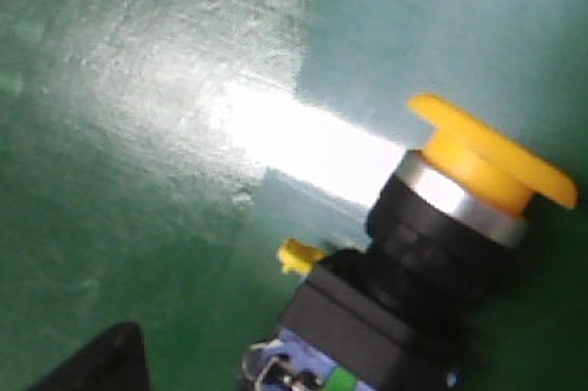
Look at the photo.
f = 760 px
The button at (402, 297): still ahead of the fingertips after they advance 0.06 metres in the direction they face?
No.

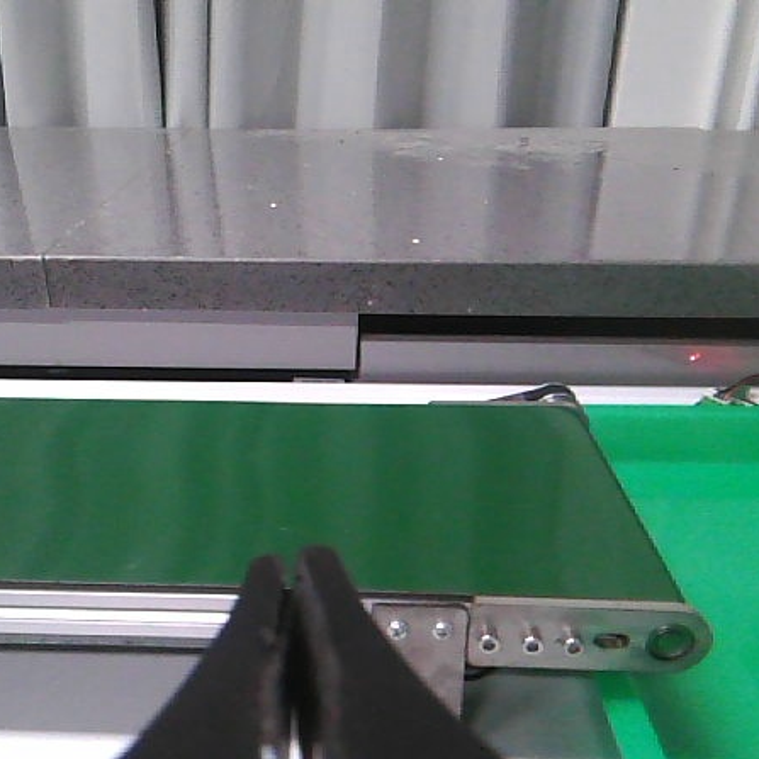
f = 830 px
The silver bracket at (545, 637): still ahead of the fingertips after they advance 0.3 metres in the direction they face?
No.

